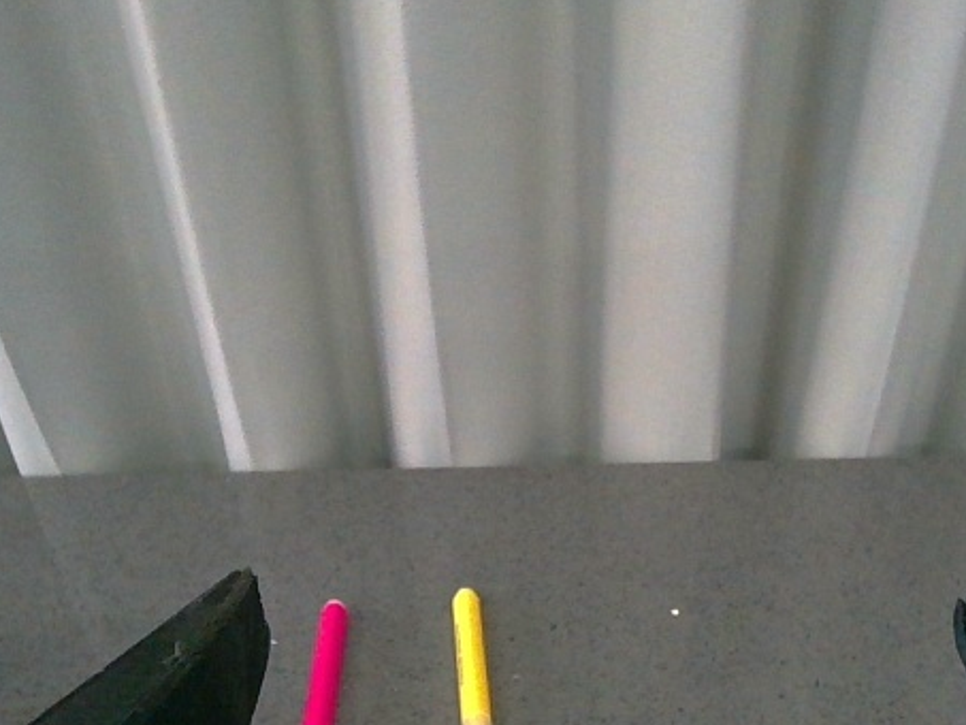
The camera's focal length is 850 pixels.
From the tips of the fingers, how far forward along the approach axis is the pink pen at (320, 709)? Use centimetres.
23.0 centimetres
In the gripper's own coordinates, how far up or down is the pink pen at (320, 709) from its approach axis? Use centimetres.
down 28.8 centimetres
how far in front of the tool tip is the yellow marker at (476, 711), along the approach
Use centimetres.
22.9 centimetres
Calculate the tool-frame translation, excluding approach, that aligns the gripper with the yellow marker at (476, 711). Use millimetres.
left 38 millimetres, down 288 millimetres
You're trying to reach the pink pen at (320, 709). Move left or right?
left
